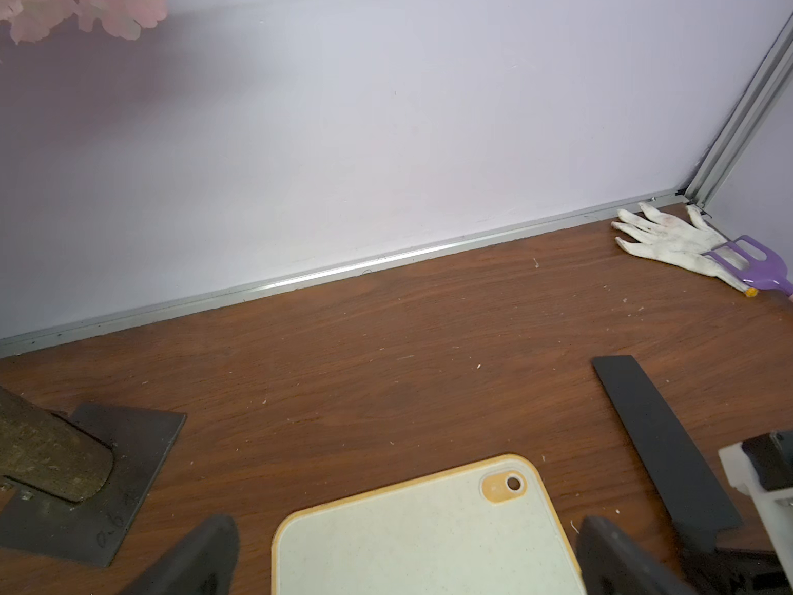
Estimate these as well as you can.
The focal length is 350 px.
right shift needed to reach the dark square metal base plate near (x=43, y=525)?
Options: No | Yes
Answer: No
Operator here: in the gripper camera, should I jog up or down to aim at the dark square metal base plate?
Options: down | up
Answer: down
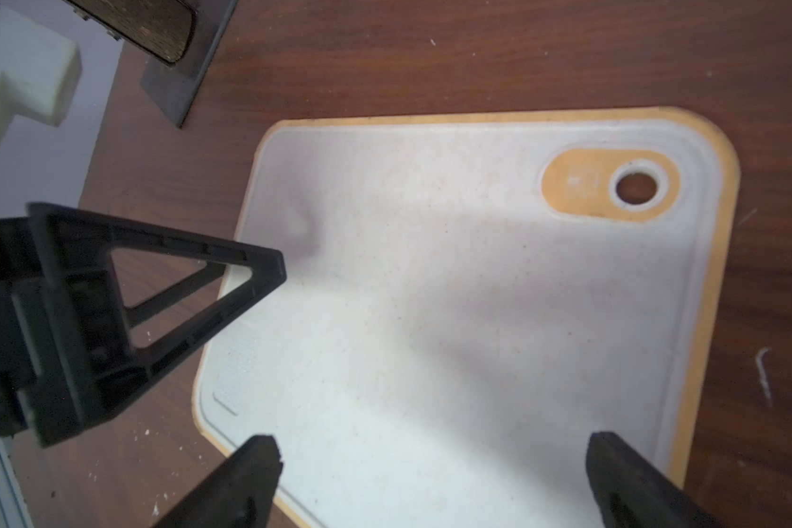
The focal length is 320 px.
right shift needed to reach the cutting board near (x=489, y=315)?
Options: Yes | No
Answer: Yes
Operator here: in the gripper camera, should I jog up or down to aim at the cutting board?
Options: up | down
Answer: up
